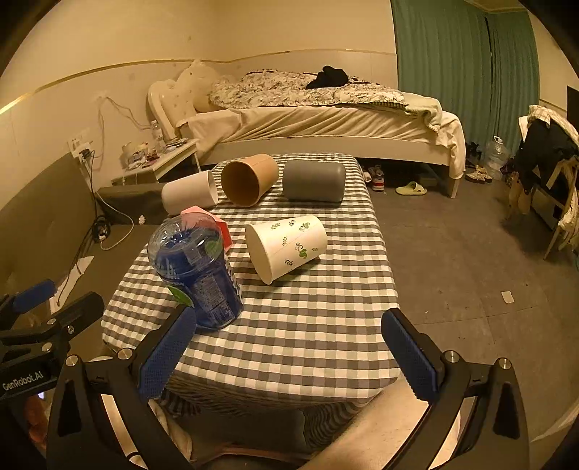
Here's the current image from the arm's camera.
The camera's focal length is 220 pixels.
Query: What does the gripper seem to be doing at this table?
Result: Handling cups on the table
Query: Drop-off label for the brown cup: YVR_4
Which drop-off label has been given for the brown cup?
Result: The brown cup's drop-off label is YVR_4.
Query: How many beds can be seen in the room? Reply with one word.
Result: One
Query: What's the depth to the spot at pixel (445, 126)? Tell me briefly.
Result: Around 1.006 metres.
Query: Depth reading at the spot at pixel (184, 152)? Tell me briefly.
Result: Roughly 1.151 metres.
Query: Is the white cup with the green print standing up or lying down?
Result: Lying on its side
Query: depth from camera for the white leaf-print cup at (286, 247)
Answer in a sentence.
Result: It's roughly 0.233 metres from the lens.
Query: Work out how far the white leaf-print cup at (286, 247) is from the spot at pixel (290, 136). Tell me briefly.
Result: Approximately 1.207 metres.
